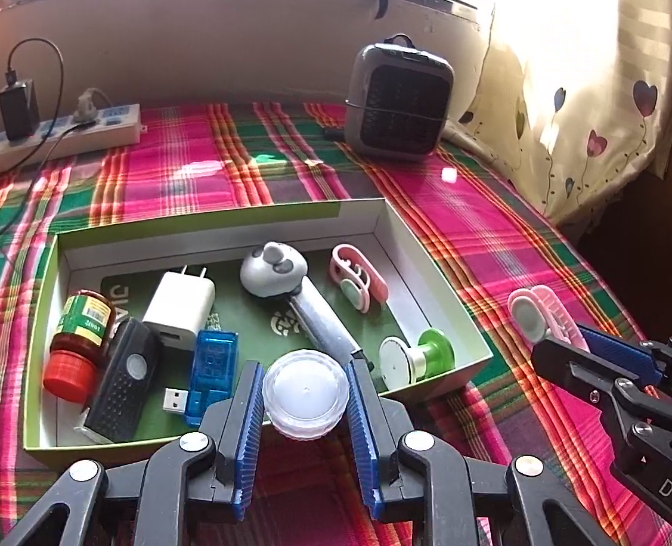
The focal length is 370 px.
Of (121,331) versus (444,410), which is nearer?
(121,331)

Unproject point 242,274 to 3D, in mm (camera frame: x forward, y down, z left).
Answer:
(226, 1, 58)

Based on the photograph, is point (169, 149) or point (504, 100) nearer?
point (169, 149)

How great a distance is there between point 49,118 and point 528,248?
0.66 meters

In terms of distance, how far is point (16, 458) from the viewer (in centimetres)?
11.6

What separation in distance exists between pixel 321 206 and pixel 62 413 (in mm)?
212

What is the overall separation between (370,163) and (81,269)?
0.31 meters

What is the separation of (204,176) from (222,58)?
0.26 metres

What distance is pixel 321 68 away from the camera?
0.51 meters

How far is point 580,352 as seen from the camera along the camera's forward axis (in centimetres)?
12.6

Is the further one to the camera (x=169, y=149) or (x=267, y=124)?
(x=267, y=124)

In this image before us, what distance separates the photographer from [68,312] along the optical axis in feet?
0.50

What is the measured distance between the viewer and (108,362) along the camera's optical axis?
14.5cm

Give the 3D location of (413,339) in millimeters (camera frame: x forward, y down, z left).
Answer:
(230, 42, -50)

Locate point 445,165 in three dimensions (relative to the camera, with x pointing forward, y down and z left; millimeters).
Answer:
(448, -138, -144)

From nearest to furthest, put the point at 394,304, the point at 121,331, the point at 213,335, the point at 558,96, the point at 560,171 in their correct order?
the point at 121,331, the point at 213,335, the point at 394,304, the point at 558,96, the point at 560,171

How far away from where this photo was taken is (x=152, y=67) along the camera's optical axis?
0.42 m

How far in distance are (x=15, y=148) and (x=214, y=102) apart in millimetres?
288

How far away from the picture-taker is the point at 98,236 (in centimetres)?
20.1

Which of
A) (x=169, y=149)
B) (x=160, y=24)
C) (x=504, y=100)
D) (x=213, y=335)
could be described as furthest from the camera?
(x=504, y=100)

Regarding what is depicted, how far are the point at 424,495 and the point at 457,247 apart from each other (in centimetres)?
27.8

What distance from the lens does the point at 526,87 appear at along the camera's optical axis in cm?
50.8

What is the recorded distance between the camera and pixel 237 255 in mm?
250
